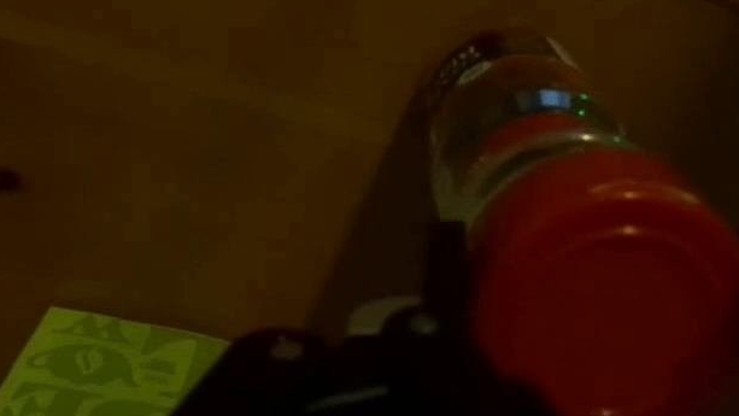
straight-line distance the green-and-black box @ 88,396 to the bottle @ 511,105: 0.15 meters
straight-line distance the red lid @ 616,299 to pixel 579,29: 0.15 meters
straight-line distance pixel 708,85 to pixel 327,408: 0.21 meters
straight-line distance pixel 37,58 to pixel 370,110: 0.10 meters
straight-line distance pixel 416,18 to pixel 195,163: 0.09 meters
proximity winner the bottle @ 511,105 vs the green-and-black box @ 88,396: the bottle
